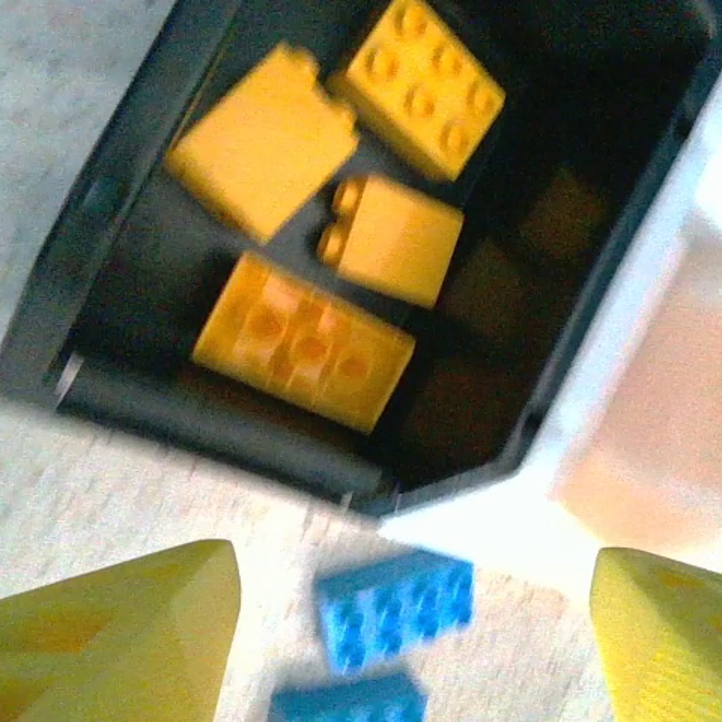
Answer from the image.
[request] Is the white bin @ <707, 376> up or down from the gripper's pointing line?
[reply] Down.
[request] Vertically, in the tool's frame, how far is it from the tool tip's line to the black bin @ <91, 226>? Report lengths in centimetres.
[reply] 4.8 centimetres up.
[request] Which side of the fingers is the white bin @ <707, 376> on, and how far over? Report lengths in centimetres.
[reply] 12.4 centimetres to the right.
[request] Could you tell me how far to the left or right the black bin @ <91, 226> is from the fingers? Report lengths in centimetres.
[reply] 5.6 centimetres to the left.
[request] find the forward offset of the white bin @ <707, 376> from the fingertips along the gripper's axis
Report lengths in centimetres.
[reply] 15.2 centimetres.
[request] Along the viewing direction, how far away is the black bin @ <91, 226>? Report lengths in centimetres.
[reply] 9.9 centimetres.
